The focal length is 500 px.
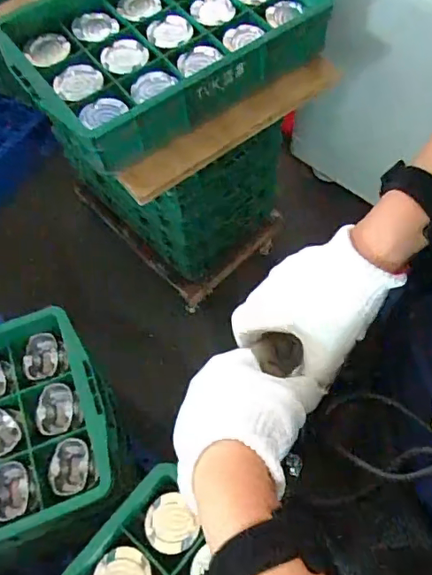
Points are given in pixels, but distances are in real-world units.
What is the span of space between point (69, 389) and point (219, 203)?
1.686 ft

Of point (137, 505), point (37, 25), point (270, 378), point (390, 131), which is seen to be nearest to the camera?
point (270, 378)

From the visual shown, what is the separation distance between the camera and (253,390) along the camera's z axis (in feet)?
1.08

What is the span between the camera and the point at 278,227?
1.25 metres

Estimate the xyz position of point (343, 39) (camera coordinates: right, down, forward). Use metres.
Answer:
(0.209, -0.404, 0.791)

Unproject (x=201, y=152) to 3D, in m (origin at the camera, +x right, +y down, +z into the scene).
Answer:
(-0.022, -0.223, 0.822)

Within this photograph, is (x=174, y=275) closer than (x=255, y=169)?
No

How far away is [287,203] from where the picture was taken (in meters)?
1.18

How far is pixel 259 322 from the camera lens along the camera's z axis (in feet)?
1.24

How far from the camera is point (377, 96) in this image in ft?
2.95

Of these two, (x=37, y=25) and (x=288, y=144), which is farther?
(x=288, y=144)

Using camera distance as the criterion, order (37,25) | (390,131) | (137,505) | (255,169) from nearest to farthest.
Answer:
(137,505) < (37,25) < (390,131) < (255,169)

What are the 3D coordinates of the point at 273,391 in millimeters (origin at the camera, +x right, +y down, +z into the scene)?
(39, 68, 332)

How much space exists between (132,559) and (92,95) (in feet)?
2.25

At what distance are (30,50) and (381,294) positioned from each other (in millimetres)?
753

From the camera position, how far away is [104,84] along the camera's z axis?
792 mm

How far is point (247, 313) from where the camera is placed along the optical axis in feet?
1.27

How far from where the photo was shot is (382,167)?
104.8cm

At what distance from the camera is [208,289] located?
1307mm

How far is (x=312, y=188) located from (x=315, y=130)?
0.748 ft

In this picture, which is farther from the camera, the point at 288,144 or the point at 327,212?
the point at 327,212

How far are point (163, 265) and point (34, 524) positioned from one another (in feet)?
2.11

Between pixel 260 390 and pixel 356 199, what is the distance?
99.5cm
